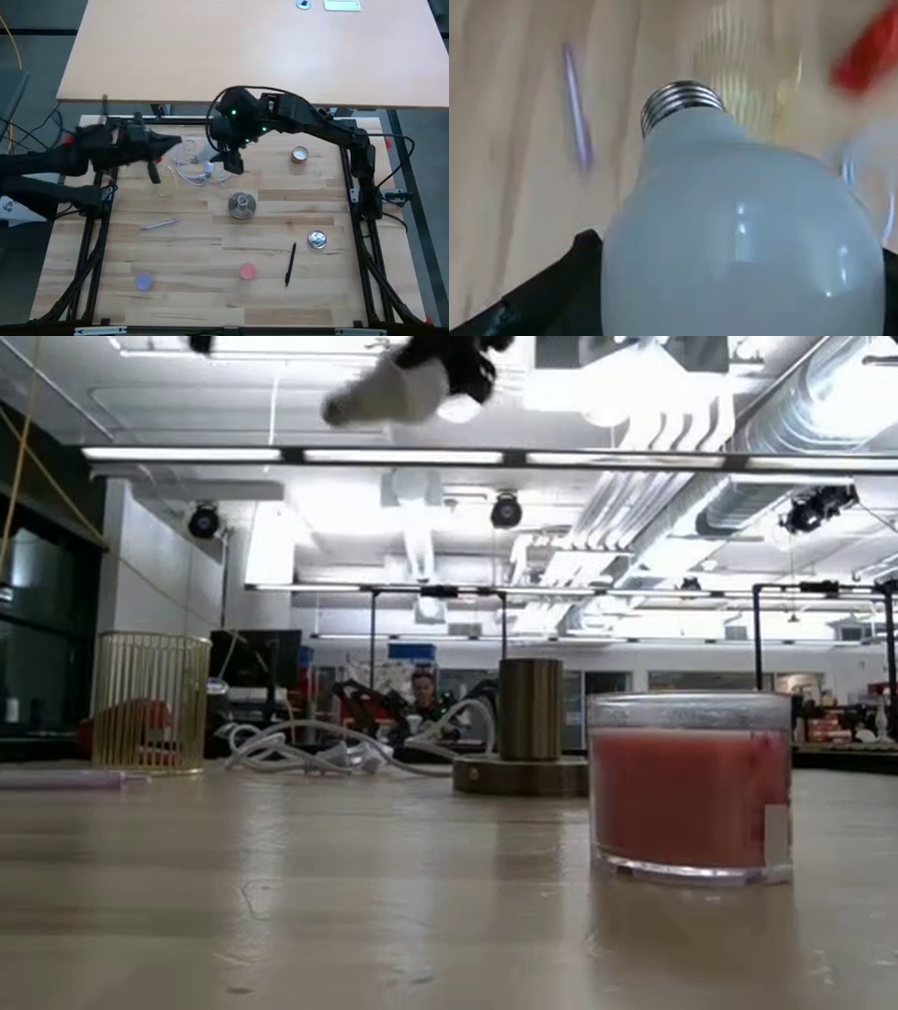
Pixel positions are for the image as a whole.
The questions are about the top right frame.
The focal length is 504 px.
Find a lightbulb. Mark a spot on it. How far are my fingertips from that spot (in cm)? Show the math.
Where the fingertips would meet: at (730, 257), depth ≈ 10.9 cm
Lightbulb: at (740, 284), depth ≈ 8.3 cm
Ahead = object depth - fingertip depth = 8.3 - 10.9 = -2.6 cm
Right of the fingertips ≈ -0.1 cm
Down from the fingertips ≈ 0.0 cm
Distance = √(ahead² + right² + down²) = √((-2.6)² + (-0.1)² + 0.0²) = 2.6 cm
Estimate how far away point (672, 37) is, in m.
0.484
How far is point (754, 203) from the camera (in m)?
0.085
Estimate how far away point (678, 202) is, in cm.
8.8
